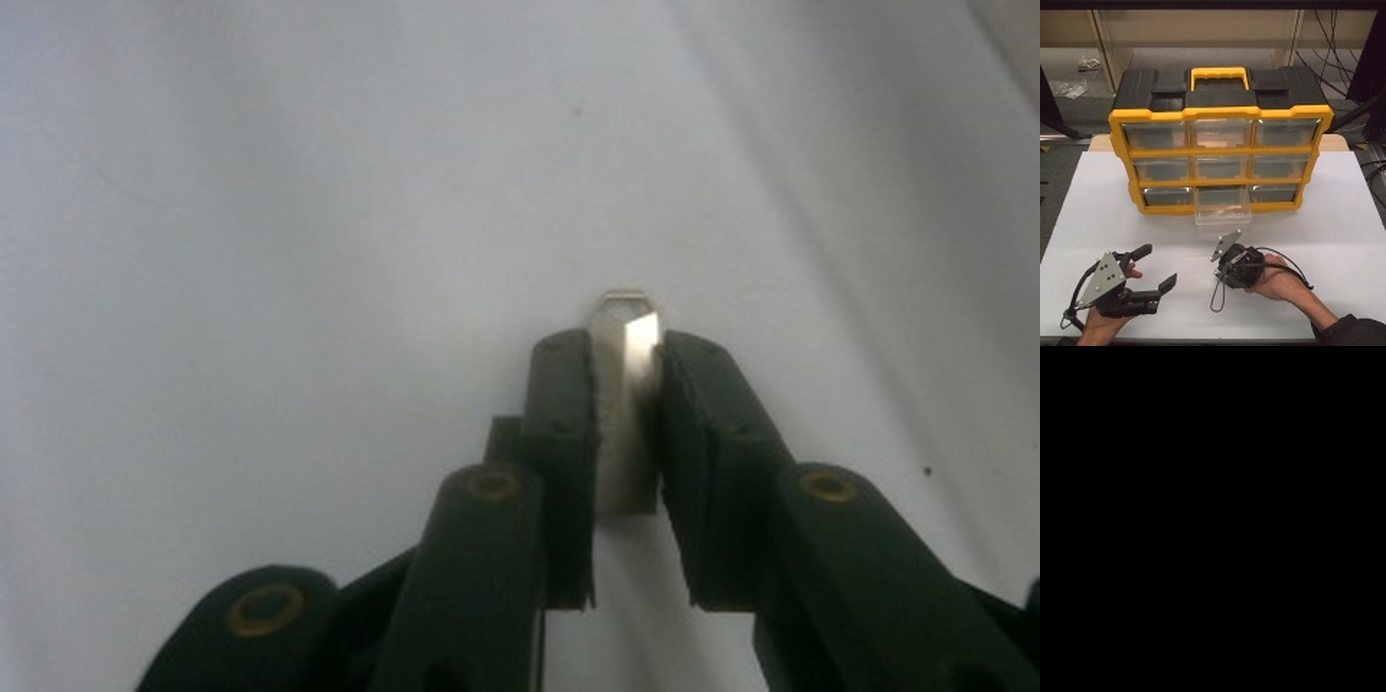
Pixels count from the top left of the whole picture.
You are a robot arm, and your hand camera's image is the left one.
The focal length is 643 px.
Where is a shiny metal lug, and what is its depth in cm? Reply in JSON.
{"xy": [623, 407], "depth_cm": 9.9}
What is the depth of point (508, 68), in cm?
12.4
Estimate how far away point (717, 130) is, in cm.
12.4
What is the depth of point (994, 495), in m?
0.113
